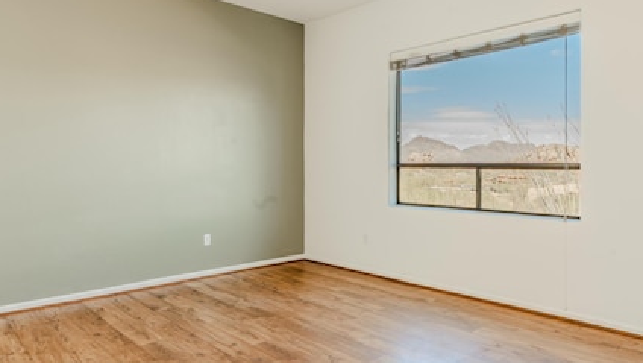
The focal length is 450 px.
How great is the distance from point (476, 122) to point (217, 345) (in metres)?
2.87

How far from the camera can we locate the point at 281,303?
148 inches

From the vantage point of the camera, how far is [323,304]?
374 cm

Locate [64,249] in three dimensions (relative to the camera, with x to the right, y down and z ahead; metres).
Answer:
(-2.12, 0.56, 3.63)

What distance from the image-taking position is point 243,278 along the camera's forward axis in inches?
179

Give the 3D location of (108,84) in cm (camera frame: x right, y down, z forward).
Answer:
(-187, -85, 383)

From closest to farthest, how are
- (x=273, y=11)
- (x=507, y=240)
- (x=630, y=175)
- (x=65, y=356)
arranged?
(x=65, y=356)
(x=630, y=175)
(x=507, y=240)
(x=273, y=11)

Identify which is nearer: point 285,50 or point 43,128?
point 43,128

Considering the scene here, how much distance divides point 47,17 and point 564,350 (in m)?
4.41

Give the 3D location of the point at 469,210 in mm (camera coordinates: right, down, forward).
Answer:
(1319, 255, 4122)

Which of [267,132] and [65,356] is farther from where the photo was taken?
[267,132]

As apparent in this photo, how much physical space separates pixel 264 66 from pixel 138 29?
4.75 feet

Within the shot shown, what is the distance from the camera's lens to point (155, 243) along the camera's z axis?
164 inches

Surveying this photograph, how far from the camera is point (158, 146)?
13.7 feet

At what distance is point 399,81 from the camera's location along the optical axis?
4.60 metres

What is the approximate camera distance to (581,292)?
336cm

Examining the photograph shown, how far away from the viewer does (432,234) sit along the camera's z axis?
424 centimetres

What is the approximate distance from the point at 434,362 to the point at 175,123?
121 inches

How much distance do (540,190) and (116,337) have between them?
11.0 ft

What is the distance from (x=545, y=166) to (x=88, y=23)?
3941 millimetres

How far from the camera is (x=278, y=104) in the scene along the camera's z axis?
517 centimetres

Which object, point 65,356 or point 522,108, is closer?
point 65,356

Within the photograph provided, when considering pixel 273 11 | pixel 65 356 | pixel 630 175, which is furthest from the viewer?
pixel 273 11
